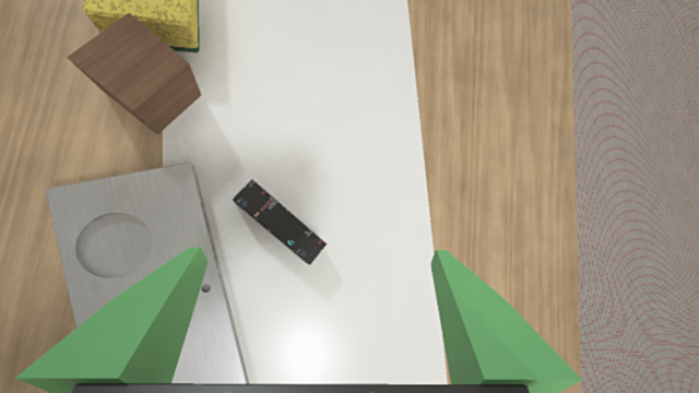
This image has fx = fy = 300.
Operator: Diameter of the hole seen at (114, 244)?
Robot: 4.7 centimeters.
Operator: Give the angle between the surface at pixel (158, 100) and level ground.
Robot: 90°.
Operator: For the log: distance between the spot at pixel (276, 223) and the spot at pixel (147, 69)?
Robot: 14.2 centimeters.
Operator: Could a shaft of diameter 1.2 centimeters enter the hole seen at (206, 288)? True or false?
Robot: False.
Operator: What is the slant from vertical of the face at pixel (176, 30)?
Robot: 1°.
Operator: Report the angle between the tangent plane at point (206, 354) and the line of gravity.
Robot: 90°.
